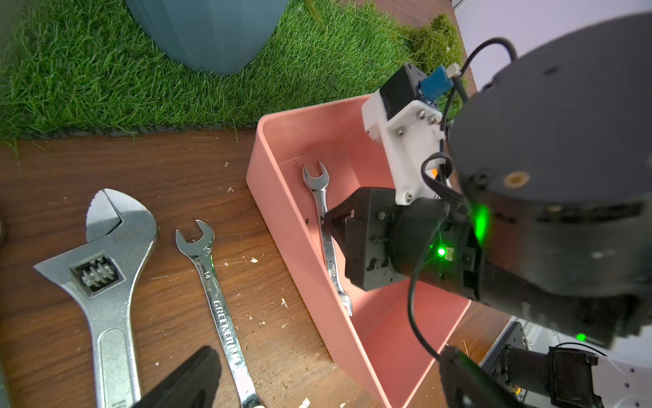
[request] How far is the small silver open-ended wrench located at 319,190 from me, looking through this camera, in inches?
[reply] 10.5 in
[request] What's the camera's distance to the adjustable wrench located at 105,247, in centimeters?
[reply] 16.0 cm
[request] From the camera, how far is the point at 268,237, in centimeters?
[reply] 23.3 cm
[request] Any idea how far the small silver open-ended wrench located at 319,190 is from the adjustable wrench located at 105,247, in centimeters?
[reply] 18.9 cm
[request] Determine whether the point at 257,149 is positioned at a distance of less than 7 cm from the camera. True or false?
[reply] false
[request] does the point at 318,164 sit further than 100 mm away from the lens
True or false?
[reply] true
